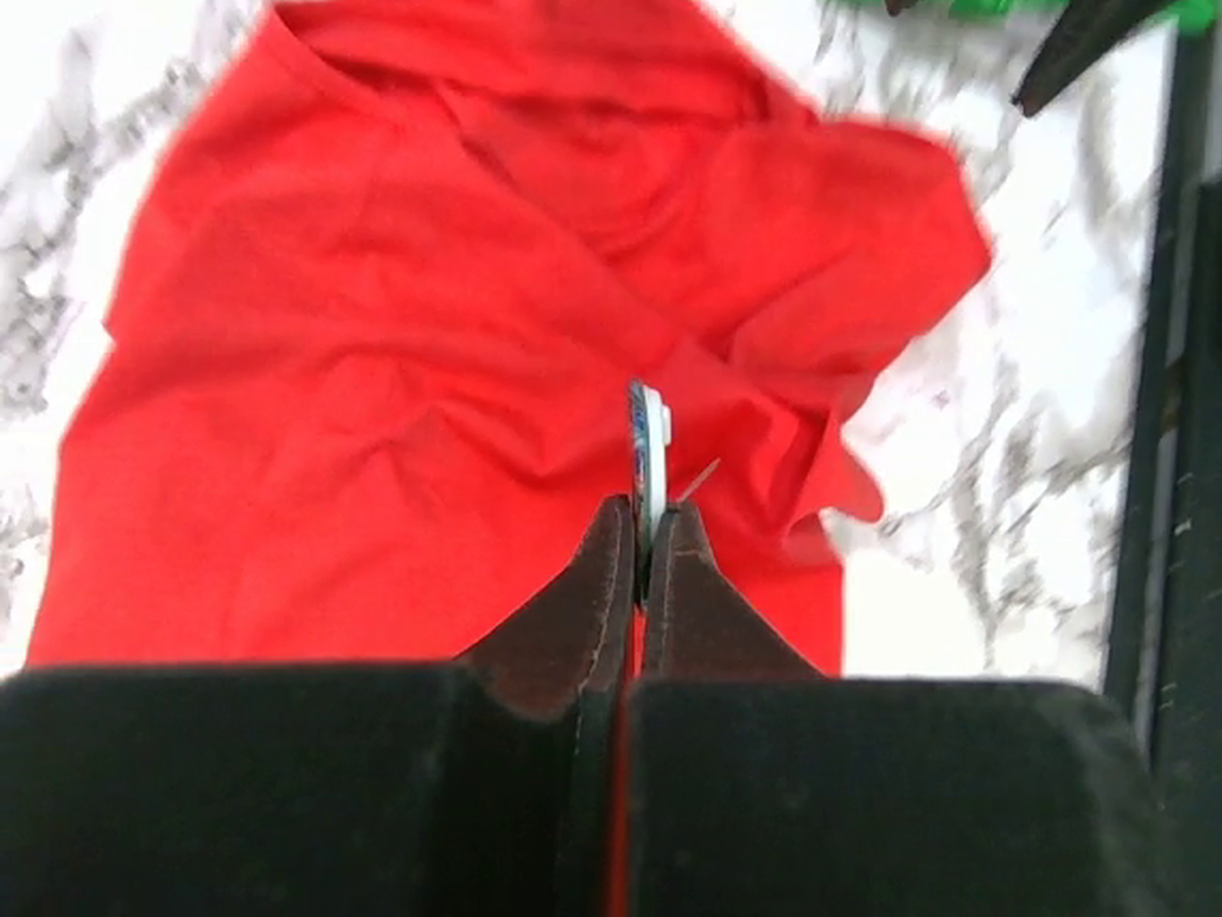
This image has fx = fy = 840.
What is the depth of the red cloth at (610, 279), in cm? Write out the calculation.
Physical size: about 36.0 cm
Endpoints: (123, 275), (971, 282)
Size in the image = sqrt((971 - 123)^2 + (282 - 275)^2) = 848 px
Depth = focal length * physical size / size in the image = 840 * 36.0 / 848 = 35.7 cm
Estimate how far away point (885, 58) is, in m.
0.441
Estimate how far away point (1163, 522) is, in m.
0.430
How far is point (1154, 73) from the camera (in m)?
0.486
